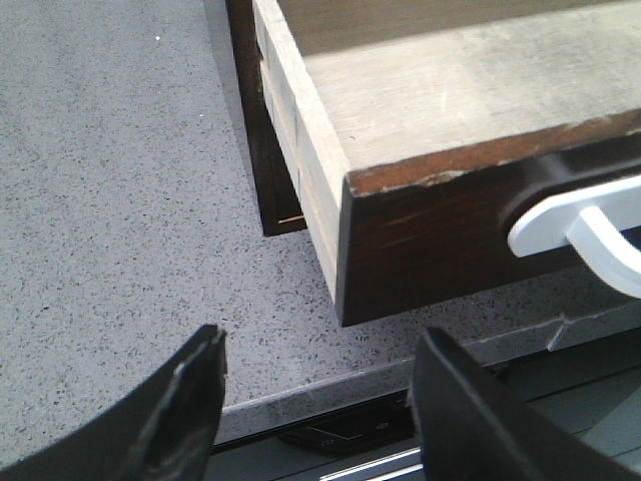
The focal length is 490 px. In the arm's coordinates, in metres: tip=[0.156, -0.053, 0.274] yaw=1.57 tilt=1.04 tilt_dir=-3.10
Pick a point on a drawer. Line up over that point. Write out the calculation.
Drawer: pixel (428, 119)
Where the gripper would land: below the picture
Gap right in the picture ~ 0.054 m
Gap up in the picture ~ 0.162 m
Picture right, in the arm's axes = (cos(yaw), sin(yaw)) = (cos(1.57), sin(1.57)) = (0.001, 1.000)
Picture up, in the arm's axes = (-sin(yaw), cos(yaw)) = (-1.000, 0.001)
Move = gap right * picture right + gap up * picture up = 0.054 * (0.001, 1.000) + 0.162 * (-1.000, 0.001) = (-0.162, 0.054) m
Target = tip + move = (0.156, -0.053) + (-0.162, 0.054) = (-0.006, 0.001) m
Distance to move = sqrt((-0.162)**2 + 0.054**2) = 0.171 m
Lined up before moving (within 0.02 m)? 0.171 >= 0.02, so no
